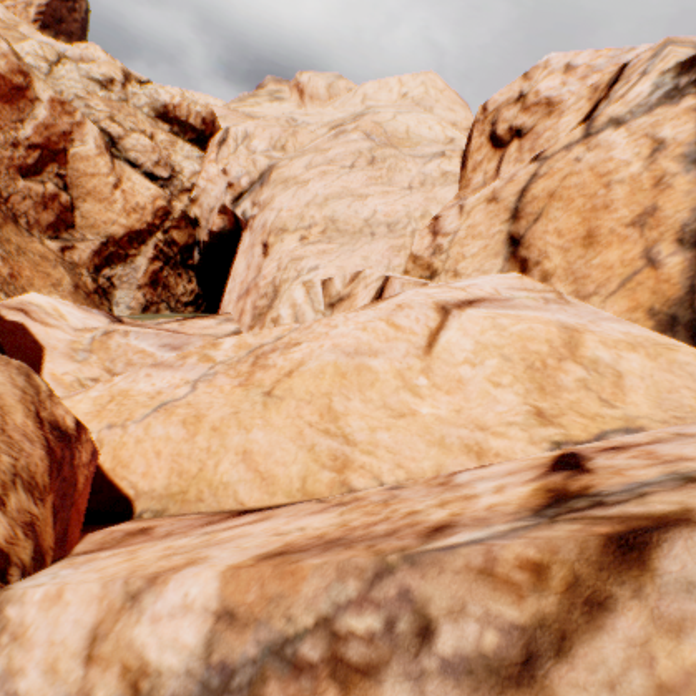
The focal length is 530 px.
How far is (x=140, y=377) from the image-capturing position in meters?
10.7

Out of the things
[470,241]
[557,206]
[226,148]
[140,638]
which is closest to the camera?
[140,638]

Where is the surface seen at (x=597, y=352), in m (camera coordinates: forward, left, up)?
(7.92, -3.86, -0.09)

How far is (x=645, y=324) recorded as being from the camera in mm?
8658

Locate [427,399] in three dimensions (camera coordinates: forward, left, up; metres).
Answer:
(7.99, -1.23, -0.81)

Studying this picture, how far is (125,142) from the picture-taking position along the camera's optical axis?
81.5 feet

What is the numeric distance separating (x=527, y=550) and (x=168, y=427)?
24.4ft

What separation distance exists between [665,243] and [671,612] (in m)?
8.49

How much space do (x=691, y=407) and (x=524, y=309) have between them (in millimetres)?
3276

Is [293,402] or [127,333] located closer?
[293,402]

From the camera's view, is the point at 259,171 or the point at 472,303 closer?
the point at 472,303

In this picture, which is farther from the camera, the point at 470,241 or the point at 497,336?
the point at 470,241

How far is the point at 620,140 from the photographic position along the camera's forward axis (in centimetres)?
1084

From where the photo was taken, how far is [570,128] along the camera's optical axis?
13.8 metres

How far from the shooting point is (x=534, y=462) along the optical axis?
4.93 metres

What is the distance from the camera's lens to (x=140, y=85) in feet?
91.7

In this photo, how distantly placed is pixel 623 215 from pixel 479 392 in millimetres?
4851

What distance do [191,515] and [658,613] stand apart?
20.5 feet

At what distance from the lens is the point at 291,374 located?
904 centimetres

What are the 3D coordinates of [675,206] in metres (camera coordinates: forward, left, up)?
(9.04, -5.70, 2.43)

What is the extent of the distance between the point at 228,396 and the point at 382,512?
5470 mm

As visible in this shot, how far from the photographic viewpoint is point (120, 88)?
87.0 ft

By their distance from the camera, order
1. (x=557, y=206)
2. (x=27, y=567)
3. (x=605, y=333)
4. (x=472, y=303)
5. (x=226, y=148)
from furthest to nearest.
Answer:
(x=226, y=148), (x=557, y=206), (x=472, y=303), (x=605, y=333), (x=27, y=567)
